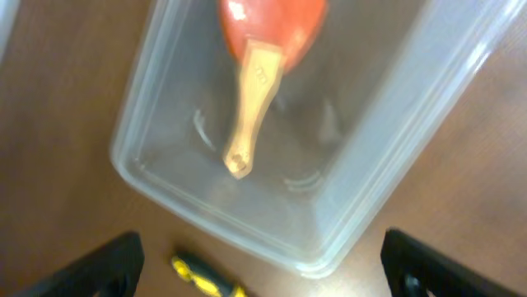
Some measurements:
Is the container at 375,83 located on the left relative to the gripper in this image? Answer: no
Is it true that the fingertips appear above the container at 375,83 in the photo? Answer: No.
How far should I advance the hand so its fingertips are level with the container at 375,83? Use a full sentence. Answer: The forward offset of the container at 375,83 from the gripper's fingertips along the tool axis is 7.4 inches.
